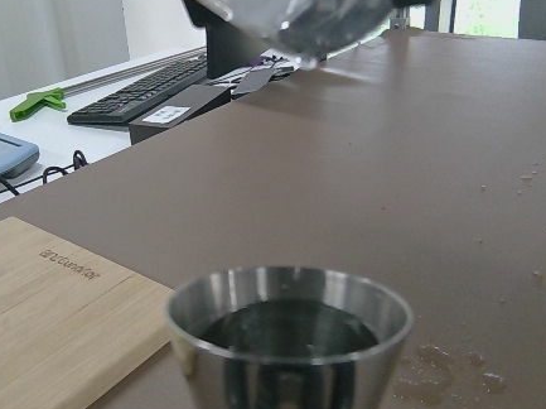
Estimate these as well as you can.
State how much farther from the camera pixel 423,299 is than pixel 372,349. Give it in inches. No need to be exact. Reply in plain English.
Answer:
Roughly 13 inches farther from the camera.
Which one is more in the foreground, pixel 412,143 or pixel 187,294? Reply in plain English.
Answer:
Pixel 187,294 is closer to the camera.
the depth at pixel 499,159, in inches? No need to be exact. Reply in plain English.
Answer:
Roughly 27 inches.
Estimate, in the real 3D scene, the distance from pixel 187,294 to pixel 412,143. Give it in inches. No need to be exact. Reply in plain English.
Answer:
approx 25 inches
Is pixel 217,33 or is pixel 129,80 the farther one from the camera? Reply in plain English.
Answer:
It would be pixel 129,80.
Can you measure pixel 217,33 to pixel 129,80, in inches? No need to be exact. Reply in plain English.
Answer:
Close to 24 inches.
